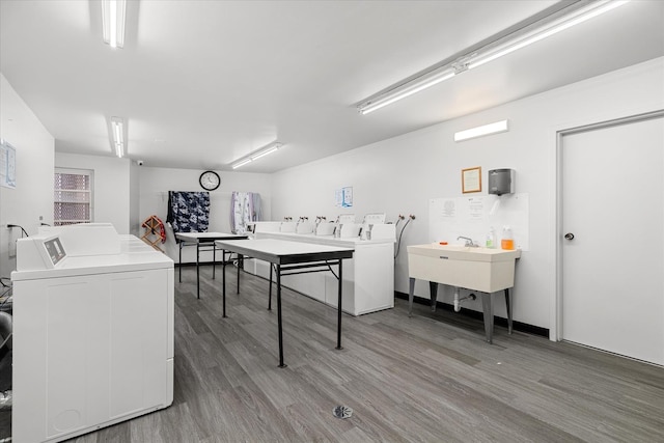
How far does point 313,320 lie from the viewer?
142 inches

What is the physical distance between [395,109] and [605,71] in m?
1.84

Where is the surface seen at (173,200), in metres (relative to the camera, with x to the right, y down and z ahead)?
(-3.70, -0.49, 7.30)

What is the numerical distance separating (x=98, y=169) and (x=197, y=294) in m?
3.56

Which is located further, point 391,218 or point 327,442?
point 391,218

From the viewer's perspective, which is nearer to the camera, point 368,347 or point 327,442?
point 327,442

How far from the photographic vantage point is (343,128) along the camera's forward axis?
14.0 ft

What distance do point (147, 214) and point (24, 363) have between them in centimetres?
640

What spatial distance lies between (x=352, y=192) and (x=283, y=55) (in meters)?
3.33

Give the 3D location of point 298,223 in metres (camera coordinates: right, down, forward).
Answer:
(-0.60, 0.04, 5.57)

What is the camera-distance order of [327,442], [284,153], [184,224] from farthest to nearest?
1. [184,224]
2. [284,153]
3. [327,442]

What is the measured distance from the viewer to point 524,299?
3.28 m

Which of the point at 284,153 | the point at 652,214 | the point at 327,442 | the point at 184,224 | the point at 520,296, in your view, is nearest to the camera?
the point at 327,442

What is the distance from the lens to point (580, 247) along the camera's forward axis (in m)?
2.98

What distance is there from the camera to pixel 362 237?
14.1 feet

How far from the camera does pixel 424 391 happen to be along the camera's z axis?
212cm

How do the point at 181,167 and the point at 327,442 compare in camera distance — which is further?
the point at 181,167

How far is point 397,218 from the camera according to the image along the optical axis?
15.4ft

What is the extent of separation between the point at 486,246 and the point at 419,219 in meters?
1.02

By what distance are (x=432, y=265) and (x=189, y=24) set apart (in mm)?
3084

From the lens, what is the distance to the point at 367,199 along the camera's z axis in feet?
17.2

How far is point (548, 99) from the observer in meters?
3.08

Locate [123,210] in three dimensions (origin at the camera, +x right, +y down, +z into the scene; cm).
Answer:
(-410, -23, 615)
